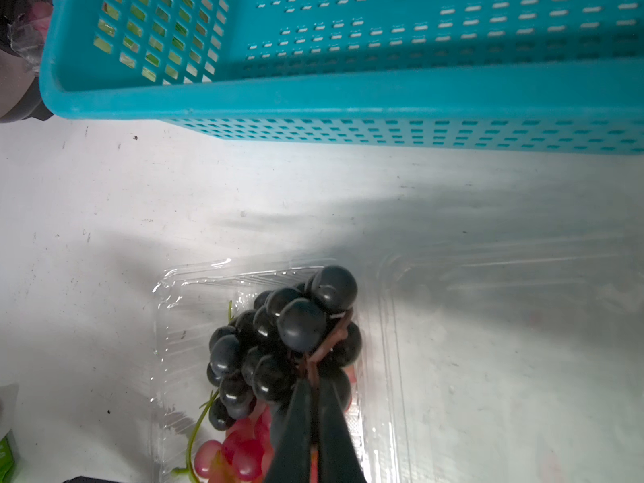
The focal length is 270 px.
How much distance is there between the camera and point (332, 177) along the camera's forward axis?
195 millimetres

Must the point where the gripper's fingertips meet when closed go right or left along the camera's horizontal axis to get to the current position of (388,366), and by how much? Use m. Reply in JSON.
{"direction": "right", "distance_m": 0.043}

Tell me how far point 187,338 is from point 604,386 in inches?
10.36

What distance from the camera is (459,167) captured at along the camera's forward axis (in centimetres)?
17.0

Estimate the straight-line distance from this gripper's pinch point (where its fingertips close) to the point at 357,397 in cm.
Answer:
9.2

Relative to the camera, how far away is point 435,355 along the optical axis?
16.3 cm

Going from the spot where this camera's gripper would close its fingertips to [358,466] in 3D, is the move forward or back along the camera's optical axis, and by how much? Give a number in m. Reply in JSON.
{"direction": "back", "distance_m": 0.034}

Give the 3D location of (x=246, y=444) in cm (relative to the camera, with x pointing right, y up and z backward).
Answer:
(-4.3, -10.8, -15.4)

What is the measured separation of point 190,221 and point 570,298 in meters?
0.26

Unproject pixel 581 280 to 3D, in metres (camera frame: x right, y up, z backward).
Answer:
(0.135, -0.019, -0.145)

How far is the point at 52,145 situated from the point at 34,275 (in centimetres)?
14.6

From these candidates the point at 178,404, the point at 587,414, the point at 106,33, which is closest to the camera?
the point at 587,414

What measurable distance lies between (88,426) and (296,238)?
259 mm

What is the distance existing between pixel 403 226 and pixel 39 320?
386 mm

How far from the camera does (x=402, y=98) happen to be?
0.08 metres

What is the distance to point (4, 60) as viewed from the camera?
0.26m

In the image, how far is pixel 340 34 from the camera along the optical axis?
205mm

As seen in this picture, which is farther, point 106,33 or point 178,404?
point 178,404

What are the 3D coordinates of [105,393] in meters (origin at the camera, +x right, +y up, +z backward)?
(-0.199, -0.129, -0.243)

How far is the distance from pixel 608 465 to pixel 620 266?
89 millimetres

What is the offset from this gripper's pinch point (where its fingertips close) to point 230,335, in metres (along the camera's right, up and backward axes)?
(-0.046, 0.004, -0.046)

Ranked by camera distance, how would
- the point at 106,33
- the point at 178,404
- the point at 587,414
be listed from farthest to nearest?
the point at 178,404
the point at 106,33
the point at 587,414

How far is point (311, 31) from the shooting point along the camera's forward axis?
0.697 ft

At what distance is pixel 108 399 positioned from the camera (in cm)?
24.0

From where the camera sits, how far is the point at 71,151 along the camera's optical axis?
301 millimetres

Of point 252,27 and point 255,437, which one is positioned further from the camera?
point 252,27

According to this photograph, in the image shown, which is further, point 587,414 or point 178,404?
point 178,404
